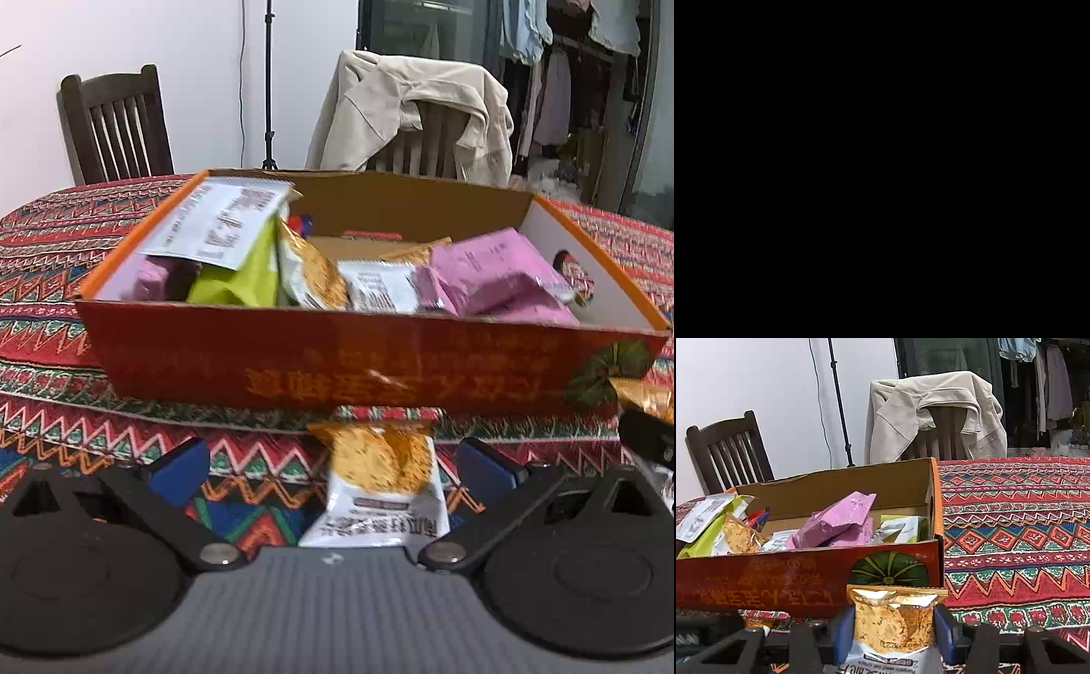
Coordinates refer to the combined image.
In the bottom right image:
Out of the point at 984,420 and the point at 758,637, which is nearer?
the point at 758,637

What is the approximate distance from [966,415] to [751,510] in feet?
2.971

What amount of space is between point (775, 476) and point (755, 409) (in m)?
0.349

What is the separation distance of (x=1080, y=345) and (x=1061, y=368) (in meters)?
0.584

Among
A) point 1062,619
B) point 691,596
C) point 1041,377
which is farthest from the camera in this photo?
point 1041,377

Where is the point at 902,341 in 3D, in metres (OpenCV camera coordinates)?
(0.120, -1.140, 1.731)

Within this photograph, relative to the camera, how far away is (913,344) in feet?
5.734

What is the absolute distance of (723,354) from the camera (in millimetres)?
961

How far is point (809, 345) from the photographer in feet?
5.238

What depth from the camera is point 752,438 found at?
115.5 centimetres

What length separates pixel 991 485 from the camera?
463mm

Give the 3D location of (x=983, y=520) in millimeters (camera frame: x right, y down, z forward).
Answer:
(127, 16, 346)

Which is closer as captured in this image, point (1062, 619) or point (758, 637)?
point (758, 637)

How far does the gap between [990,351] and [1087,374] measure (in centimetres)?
228.7

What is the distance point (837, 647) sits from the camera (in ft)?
0.283

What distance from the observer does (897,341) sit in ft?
5.693

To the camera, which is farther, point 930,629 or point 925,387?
point 925,387

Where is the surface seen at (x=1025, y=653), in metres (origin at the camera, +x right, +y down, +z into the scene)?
(0.045, 0.045, 0.073)

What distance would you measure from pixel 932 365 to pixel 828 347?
2.409 ft

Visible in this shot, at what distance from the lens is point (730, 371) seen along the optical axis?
1021mm

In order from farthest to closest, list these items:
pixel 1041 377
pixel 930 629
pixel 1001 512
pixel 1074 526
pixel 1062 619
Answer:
pixel 1041 377, pixel 1001 512, pixel 1074 526, pixel 1062 619, pixel 930 629

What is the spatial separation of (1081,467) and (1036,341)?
225.5cm

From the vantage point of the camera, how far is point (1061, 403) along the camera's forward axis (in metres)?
2.712
